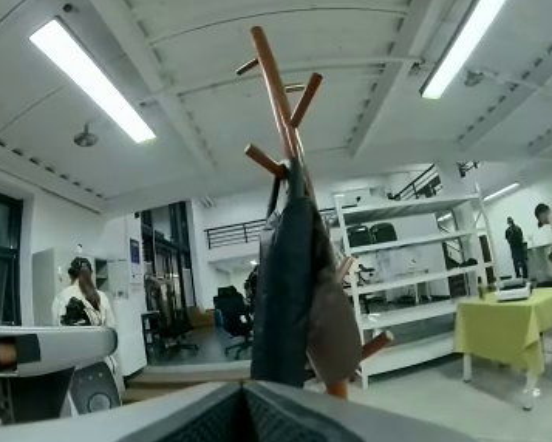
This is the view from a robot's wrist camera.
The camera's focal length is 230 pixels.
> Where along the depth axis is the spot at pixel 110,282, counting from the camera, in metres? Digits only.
2.365
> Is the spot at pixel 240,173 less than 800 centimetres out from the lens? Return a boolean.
true
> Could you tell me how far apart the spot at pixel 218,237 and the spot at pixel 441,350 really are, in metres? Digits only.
4.598
